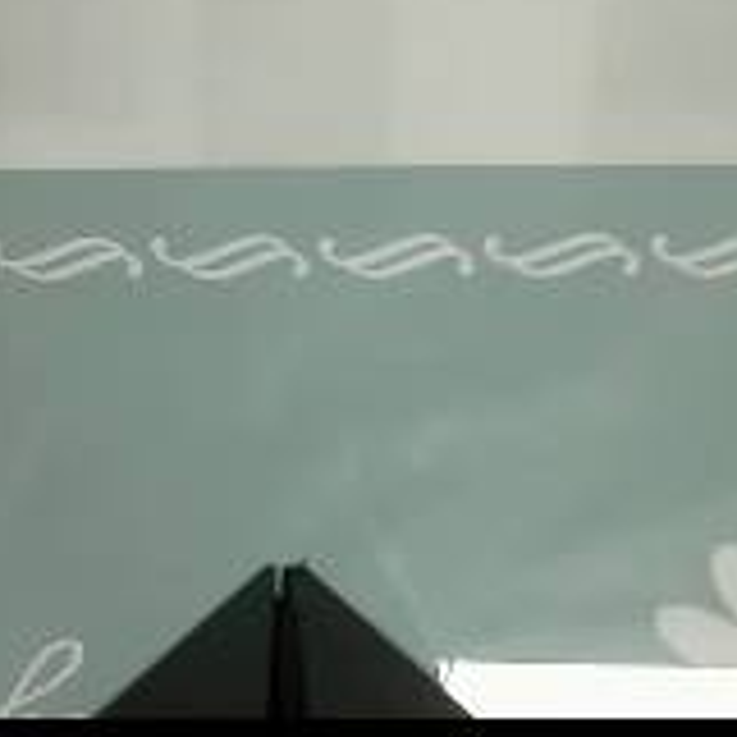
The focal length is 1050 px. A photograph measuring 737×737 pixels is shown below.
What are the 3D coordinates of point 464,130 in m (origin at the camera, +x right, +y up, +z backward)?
(0.021, 0.052, -0.232)

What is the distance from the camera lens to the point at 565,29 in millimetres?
227

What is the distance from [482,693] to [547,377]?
0.085 m

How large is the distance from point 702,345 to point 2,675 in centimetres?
19.0

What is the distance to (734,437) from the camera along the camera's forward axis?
259 millimetres

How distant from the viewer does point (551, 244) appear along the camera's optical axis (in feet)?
0.793

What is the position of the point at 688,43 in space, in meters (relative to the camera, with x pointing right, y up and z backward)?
(0.067, 0.068, -0.231)

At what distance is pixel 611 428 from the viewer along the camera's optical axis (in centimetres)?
25.5

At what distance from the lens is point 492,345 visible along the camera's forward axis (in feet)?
0.812

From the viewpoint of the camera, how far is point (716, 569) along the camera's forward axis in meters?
0.267

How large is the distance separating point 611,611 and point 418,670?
135 millimetres

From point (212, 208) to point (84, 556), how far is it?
0.300 ft

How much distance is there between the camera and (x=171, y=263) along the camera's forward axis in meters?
0.235

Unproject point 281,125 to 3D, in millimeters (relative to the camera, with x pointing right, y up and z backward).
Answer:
(-19, 53, -228)

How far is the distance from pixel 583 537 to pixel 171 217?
0.126 meters

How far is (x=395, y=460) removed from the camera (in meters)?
0.253

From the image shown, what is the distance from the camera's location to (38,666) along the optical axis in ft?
0.850

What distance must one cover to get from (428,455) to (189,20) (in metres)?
0.112
